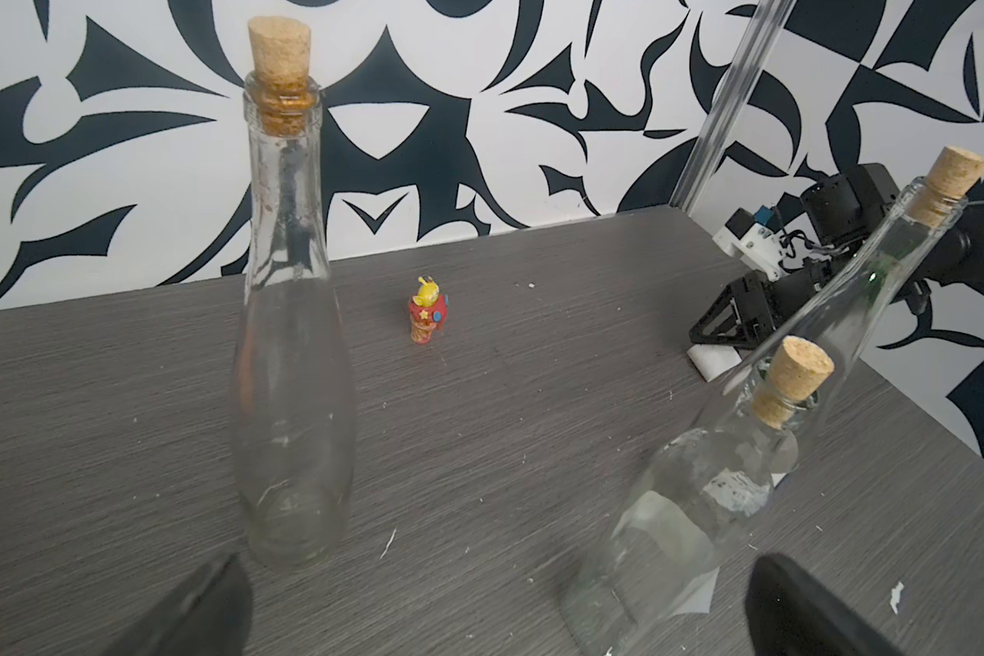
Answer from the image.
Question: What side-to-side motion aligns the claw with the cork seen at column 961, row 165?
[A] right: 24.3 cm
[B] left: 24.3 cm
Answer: A

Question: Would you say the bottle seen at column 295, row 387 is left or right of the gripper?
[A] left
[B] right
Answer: A

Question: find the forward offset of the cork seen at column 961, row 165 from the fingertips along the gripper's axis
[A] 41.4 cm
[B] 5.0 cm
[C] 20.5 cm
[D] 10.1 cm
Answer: C

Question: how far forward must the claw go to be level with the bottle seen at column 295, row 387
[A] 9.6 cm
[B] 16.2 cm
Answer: B

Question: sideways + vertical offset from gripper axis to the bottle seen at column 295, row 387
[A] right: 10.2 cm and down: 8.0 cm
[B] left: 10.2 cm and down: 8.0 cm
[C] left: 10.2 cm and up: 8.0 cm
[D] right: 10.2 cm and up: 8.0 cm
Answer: B

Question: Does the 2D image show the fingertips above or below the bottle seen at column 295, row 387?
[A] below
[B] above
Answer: A

